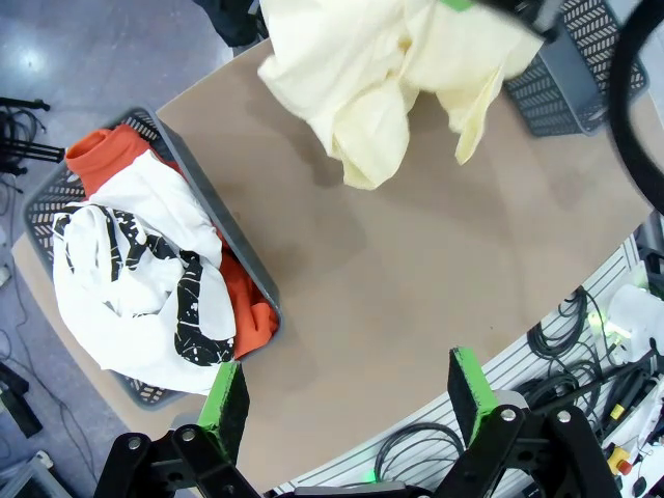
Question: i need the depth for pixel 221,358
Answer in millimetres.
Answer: 358 millimetres

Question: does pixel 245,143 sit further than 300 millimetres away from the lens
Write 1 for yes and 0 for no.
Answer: 1

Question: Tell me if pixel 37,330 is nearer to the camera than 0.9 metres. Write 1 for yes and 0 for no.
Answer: 0

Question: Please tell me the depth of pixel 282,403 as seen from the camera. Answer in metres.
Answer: 0.537 metres

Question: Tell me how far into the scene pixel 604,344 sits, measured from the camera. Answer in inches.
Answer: 28.7 inches

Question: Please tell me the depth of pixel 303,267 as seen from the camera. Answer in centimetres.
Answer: 51.1 centimetres

